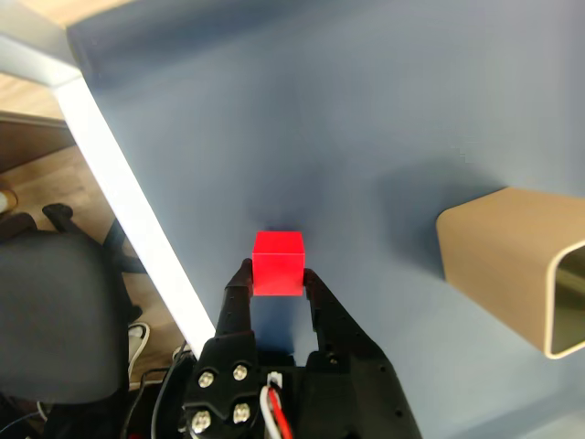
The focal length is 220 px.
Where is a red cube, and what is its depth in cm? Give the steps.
Pixel: (277, 263)
Endpoints: (278, 231), (278, 295)
Span in the image = 295 − 231 = 64 px
Real span ≈ 4.3 cm
Depth = focal length × real span / span in the image = 220 × 4.3 / 64 = 14.8 cm
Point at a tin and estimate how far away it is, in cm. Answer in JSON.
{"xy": [512, 265], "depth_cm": 12.9}
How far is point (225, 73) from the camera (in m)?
0.165
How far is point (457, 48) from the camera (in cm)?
16.7
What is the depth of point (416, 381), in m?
0.213
